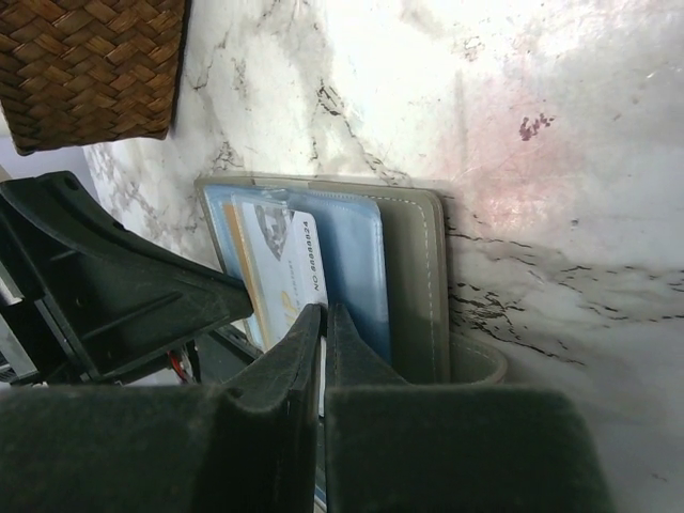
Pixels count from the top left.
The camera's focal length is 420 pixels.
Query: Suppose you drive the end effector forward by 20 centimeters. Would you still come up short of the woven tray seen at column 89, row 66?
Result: No.
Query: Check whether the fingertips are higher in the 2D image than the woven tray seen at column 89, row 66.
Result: No.
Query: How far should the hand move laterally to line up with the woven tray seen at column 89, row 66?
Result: 11 centimeters to the left.
